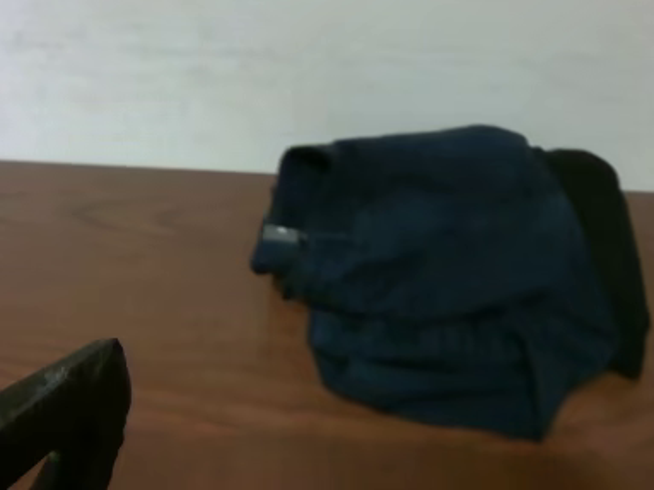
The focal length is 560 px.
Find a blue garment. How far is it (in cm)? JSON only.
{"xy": [424, 243], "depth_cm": 42.5}
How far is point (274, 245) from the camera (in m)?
0.43
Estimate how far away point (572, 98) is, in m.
0.60
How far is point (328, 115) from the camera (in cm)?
61.8
